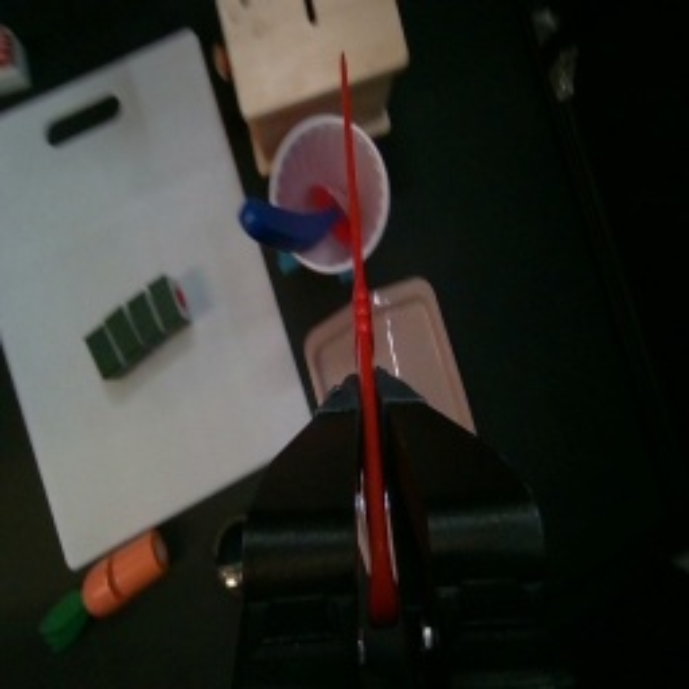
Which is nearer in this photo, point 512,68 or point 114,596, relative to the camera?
point 114,596

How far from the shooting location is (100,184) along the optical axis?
1.507ft

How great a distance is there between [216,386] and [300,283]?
119 mm

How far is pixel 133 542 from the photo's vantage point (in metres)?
0.404

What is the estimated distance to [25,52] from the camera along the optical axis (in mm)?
474

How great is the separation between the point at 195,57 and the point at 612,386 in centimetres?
54.3

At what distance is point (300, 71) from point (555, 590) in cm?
45.0

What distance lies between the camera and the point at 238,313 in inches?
17.61

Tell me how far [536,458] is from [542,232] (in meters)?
0.189

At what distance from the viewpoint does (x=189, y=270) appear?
0.451 m

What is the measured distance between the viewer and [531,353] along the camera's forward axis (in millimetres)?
456

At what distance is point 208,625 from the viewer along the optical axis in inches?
16.30

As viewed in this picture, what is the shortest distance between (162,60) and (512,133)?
409mm

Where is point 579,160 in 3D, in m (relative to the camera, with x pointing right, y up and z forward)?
(0.268, 0.160, 0.481)

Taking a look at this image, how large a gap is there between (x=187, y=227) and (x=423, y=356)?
27.7 centimetres

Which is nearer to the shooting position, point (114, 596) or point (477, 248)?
point (114, 596)

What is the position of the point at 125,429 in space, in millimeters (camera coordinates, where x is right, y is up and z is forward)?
(-228, -65, 430)

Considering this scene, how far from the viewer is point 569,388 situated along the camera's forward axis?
453 mm

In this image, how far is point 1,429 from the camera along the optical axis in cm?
43.0

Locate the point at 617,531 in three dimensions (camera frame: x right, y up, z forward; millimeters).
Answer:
(282, -145, 434)
